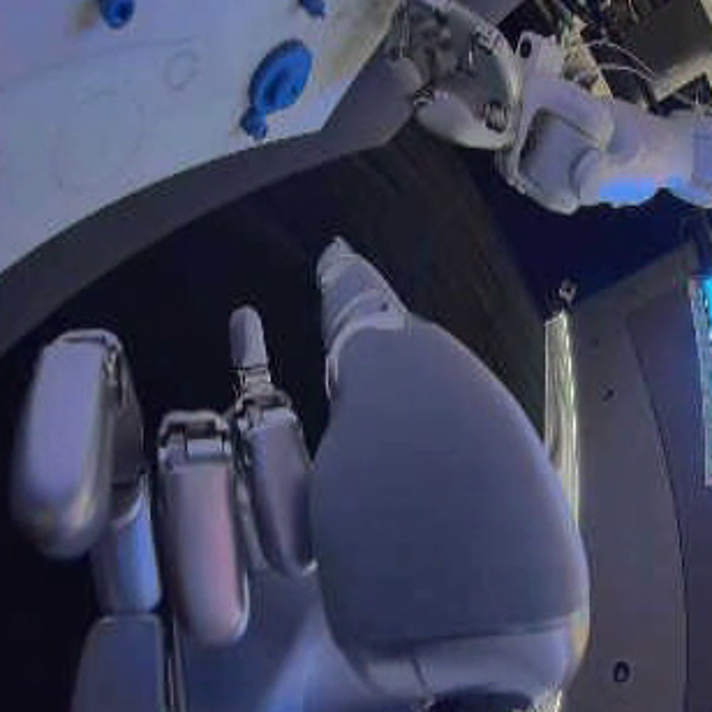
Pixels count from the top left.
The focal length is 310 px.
Tell me the distance between the camera and the spot at (308, 109).
Answer: Approximately 319 mm.
Q: distance between the spot at (79, 193) and the spot at (310, 75)?
Answer: 225 mm or so.
Range to the spot at (79, 193)?
Answer: The camera is 143 mm from the spot at (79, 193).
is the spot at (310, 75) behind the spot at (121, 153) depth-wise
Answer: yes
Not the pixel distance, the real one: how far is the spot at (156, 91) from the spot at (121, 153)?
Answer: Around 42 mm.
Work out how far the spot at (347, 54) is from the camera's viewpoint.
Answer: Close to 273 mm.
Now find how far the spot at (347, 54) is from the spot at (218, 174).
Answer: My estimate is 173 mm.
